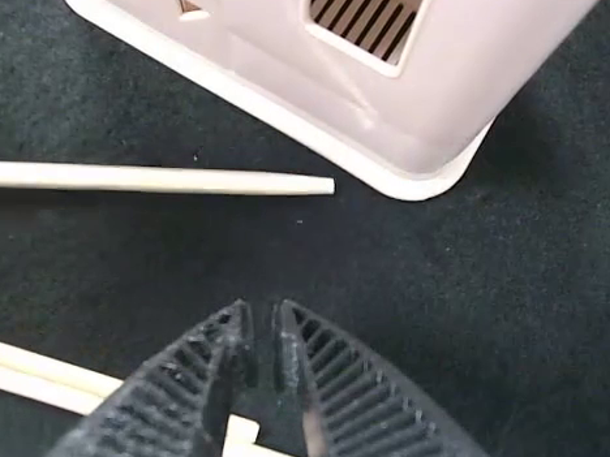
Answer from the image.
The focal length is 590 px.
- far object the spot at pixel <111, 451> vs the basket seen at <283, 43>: The basket seen at <283, 43>.
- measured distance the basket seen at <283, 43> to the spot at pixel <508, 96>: 52 mm.
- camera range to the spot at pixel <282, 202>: 174 mm.
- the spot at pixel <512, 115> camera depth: 184 mm.
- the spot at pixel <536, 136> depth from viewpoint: 182 mm.
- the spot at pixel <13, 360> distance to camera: 161 mm.
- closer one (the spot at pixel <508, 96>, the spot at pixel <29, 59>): The spot at pixel <508, 96>.
